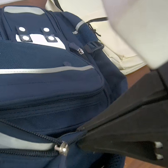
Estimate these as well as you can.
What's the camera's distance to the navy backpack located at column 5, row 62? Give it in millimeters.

163 millimetres.

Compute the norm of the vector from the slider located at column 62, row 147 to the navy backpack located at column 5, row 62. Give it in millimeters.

126 millimetres.

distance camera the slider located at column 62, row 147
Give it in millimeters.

103 millimetres.

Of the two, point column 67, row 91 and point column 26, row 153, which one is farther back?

Point column 67, row 91.

